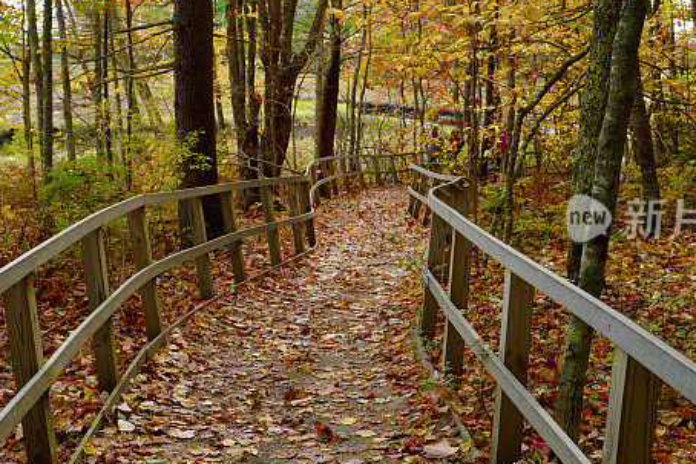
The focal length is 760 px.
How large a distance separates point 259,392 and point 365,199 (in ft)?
55.1

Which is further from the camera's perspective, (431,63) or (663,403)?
(431,63)

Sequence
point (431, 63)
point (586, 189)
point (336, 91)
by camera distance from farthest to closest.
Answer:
point (336, 91)
point (431, 63)
point (586, 189)

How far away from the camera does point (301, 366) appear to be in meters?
7.06

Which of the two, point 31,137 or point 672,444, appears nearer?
point 672,444

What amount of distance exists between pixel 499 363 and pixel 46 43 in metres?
10.5

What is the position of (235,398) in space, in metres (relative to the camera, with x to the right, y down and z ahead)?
(-0.92, 1.35, 6.10)

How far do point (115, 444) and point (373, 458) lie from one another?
5.54ft

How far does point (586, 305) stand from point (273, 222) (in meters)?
7.28

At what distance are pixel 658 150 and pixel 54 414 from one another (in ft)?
70.8

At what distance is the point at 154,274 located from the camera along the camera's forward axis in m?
6.34

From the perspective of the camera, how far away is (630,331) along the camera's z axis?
2.72 metres

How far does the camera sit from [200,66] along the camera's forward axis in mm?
9482

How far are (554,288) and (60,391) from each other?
12.1 feet

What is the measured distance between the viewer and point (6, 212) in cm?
928

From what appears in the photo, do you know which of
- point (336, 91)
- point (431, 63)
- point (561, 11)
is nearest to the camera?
point (561, 11)

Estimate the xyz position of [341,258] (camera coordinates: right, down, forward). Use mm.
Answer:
(-131, 434, 12746)

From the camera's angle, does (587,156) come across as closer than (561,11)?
Yes

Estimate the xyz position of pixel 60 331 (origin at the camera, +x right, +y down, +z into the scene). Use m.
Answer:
(-2.58, 0.89, 6.63)

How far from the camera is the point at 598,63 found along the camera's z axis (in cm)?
488

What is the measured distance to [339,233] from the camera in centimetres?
1539

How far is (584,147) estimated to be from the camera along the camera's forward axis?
5299mm

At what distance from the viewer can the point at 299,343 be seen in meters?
7.81
